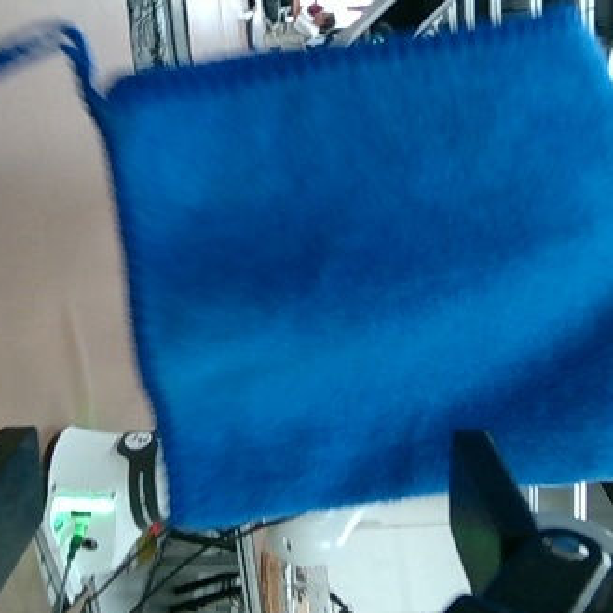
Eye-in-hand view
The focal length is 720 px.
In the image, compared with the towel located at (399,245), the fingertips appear lower.
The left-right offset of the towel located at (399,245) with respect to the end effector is 3.9 centimetres right.
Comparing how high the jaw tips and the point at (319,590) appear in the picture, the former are higher.
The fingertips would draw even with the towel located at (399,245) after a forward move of 3.3 centimetres.
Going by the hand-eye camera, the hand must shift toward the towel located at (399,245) up.
